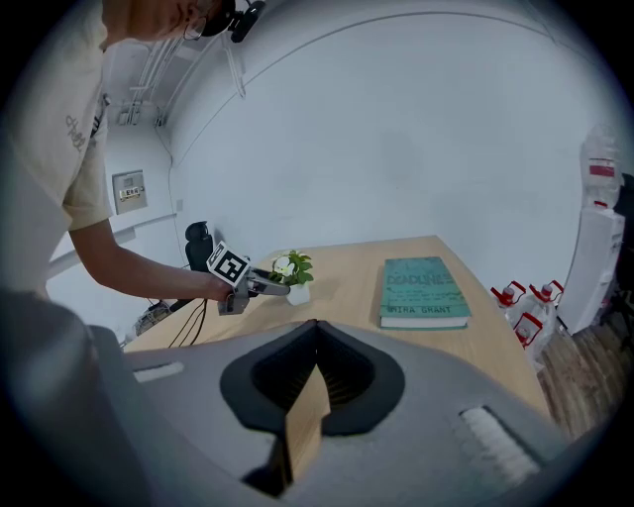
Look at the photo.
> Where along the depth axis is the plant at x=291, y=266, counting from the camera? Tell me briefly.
The depth of the plant at x=291, y=266 is 35.9 centimetres.
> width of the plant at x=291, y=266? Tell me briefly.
Edge to edge, the plant at x=291, y=266 spans 9.8 centimetres.
